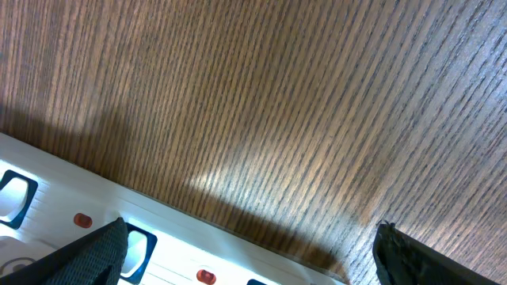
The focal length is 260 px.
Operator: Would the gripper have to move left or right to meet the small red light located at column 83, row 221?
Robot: Left.
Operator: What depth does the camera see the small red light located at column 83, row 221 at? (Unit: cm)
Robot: 10.2 centimeters.
